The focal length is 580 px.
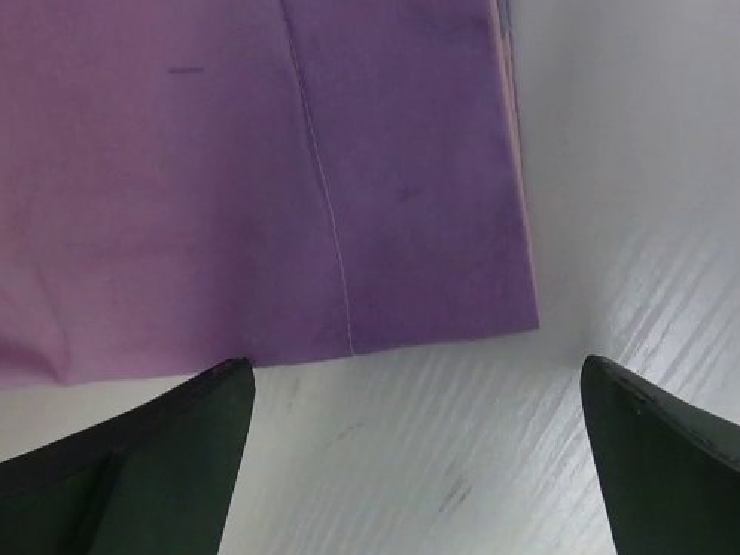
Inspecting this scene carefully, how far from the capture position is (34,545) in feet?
0.224

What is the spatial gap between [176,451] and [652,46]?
13.0 cm

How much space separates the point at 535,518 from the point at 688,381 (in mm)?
58

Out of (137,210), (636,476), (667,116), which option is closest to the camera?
(636,476)

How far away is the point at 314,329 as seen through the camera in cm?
15.7

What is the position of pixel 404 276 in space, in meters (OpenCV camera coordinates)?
(0.009, 0.000, 0.149)

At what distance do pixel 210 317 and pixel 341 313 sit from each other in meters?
0.037

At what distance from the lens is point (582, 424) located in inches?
5.97

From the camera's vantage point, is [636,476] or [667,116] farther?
[667,116]

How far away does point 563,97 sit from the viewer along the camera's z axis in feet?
0.436

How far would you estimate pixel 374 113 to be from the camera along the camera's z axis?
0.451ft

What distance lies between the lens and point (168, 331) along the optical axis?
0.165 meters

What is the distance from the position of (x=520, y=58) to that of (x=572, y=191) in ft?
0.108

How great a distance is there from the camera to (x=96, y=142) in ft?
0.487

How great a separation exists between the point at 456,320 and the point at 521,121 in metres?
0.052

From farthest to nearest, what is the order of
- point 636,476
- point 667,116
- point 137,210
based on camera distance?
1. point 137,210
2. point 667,116
3. point 636,476

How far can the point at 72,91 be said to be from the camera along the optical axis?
0.145 meters

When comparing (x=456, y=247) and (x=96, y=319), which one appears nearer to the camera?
(x=456, y=247)

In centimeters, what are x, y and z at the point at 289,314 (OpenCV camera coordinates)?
(-2.1, 1.0, 15.7)

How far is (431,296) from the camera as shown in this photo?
149 millimetres

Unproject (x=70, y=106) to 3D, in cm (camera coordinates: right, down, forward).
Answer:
(-7.2, -4.1, 14.6)

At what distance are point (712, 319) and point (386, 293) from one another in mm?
83

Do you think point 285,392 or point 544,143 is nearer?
point 544,143
